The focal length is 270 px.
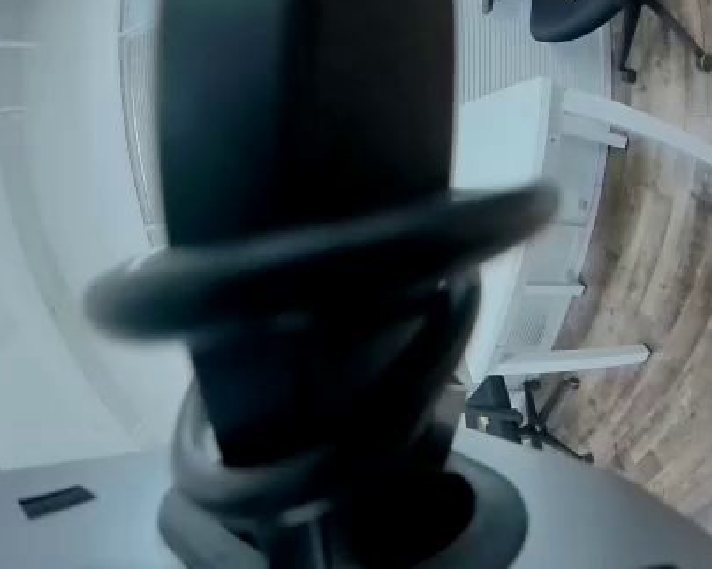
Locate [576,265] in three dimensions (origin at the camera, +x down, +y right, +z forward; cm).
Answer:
(-8.7, 110.9, 111.9)

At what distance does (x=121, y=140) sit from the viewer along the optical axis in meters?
1.011

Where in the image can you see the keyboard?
(308, 87)

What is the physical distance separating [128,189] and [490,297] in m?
1.755

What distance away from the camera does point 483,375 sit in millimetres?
727

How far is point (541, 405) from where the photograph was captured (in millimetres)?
1363

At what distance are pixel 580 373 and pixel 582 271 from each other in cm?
51.9

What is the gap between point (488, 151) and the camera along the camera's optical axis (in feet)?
2.135

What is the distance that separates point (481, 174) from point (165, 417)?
3063 mm

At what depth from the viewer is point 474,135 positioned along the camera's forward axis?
0.750m

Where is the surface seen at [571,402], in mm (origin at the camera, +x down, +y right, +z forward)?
(620, 1122, 1113)

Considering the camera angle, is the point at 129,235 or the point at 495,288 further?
the point at 129,235

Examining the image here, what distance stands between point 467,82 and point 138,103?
1507 mm

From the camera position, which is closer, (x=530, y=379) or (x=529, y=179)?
(x=529, y=179)

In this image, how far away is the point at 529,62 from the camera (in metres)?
0.740

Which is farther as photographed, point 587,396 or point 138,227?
point 138,227

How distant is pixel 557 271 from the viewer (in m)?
1.153

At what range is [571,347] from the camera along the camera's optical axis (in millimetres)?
1169
